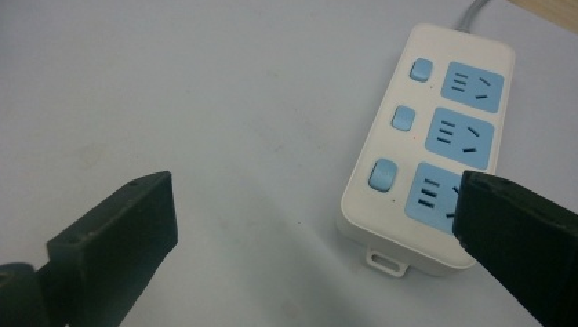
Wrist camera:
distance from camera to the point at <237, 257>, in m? 0.171 metres
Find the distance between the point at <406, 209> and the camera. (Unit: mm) 151 millimetres
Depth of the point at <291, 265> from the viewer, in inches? 6.6 inches
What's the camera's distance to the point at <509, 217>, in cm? 7.4 centimetres
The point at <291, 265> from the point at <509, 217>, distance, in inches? 4.6 inches
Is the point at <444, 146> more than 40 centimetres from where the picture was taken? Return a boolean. false
